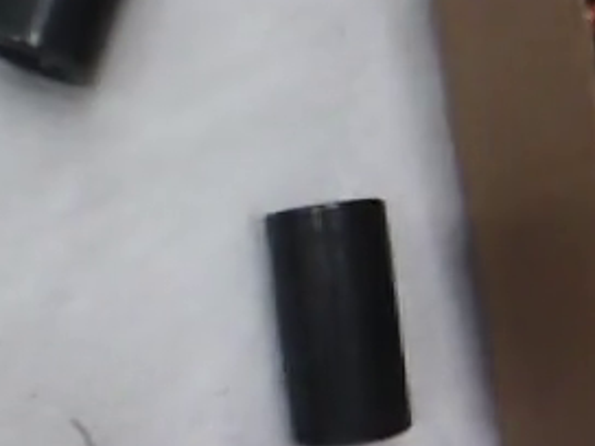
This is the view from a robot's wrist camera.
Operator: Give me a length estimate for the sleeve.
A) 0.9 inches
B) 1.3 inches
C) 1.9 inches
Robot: B)
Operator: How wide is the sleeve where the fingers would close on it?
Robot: 0.7 inches.
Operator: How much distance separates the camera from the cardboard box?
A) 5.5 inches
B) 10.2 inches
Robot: A)
